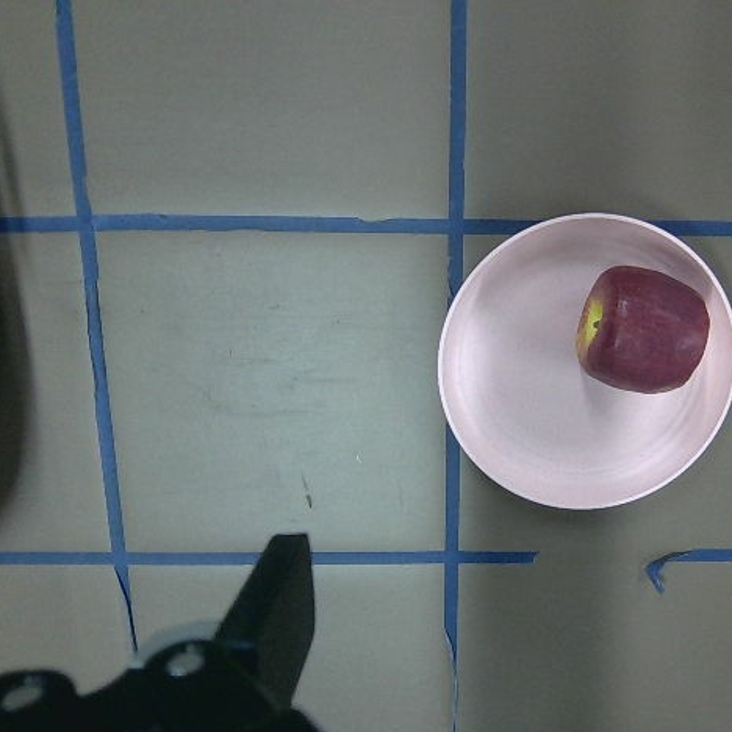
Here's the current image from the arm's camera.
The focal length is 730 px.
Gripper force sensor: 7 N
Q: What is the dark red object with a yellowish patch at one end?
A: An apple
Q: will need to grip the dark red apple at pixel [645, 329], how wide is it
A: 8.0 cm
Q: Depth reading at the wide pink plate at pixel [512, 393]?
A: 50.1 cm
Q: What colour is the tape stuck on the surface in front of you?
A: Blue
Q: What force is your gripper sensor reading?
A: My gripper force sensor reads 7 N.
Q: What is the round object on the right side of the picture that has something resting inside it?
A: A bowl
